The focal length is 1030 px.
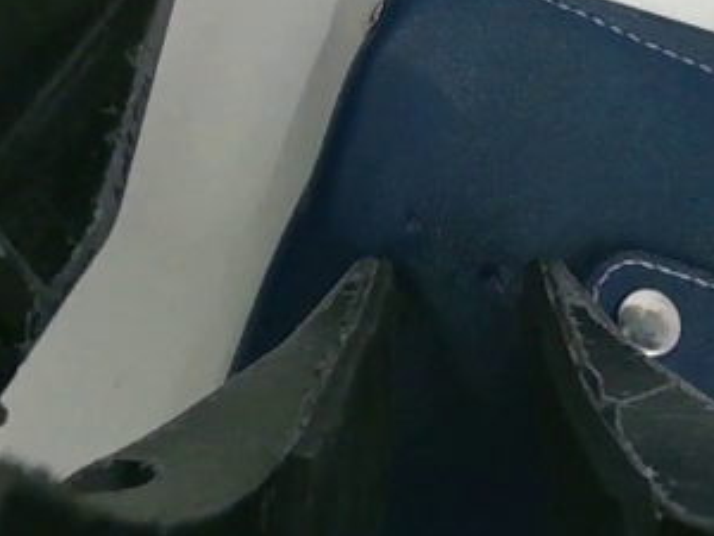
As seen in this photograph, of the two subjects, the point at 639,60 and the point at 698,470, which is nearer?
the point at 698,470

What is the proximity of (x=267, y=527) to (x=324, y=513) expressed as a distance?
24 millimetres

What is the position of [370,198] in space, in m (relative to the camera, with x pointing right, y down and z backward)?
(0.002, -0.011, -0.158)

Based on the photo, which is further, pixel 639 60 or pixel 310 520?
pixel 639 60

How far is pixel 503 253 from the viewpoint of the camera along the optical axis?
0.511 ft

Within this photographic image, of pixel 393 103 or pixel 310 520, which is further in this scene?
pixel 393 103

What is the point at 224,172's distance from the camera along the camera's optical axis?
0.564 ft

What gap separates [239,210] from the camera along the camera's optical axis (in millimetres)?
171

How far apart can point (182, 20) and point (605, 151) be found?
0.074 meters

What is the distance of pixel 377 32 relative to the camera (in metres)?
0.157

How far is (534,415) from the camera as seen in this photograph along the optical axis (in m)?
0.152

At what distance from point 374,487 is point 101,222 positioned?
5.4cm

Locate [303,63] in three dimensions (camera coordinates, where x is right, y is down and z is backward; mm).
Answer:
(-9, -34, -172)

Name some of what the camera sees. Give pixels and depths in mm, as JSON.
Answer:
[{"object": "card holder", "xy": [581, 125], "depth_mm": 152}]

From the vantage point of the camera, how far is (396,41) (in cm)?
15.6

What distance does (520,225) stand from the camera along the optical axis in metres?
0.155

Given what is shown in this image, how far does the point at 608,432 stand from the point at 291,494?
0.027 meters

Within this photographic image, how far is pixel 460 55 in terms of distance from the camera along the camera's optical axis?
154 mm
